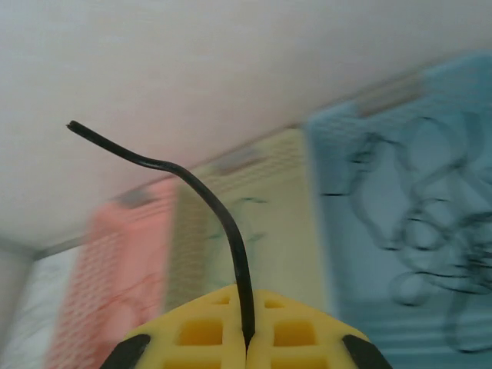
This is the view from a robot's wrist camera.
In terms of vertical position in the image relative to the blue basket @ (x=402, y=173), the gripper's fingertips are further down.
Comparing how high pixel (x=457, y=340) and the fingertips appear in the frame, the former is lower.
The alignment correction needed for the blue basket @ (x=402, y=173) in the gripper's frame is 19.0 centimeters right and 7.5 centimeters down.
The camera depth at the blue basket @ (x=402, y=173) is 37.2 centimeters.
